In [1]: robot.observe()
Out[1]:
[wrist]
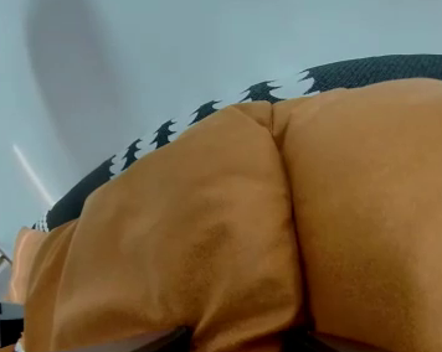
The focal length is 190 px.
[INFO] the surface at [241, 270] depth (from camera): 3.1 inches.
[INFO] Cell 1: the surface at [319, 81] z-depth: 6.9 inches.
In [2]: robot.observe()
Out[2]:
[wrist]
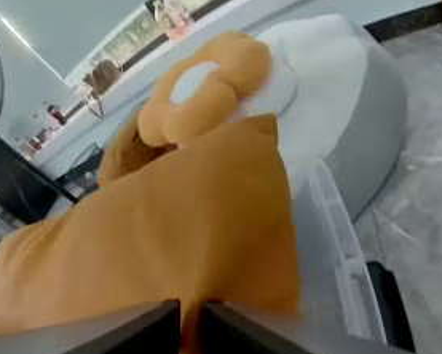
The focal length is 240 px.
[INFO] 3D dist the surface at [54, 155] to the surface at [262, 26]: 76.4 inches.
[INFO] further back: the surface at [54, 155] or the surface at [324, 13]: The surface at [54, 155].
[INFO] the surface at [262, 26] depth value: 35.4 inches.
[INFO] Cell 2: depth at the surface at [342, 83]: 17.3 inches.
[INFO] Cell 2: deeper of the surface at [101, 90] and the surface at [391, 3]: The surface at [101, 90].
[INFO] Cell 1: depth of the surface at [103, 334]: 3.2 inches.
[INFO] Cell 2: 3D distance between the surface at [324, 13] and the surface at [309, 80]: 23.7 inches.
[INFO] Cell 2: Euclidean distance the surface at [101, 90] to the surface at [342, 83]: 55.3 inches.
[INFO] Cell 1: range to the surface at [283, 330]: 2.5 inches.
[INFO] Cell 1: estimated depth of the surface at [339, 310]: 2.2 inches.
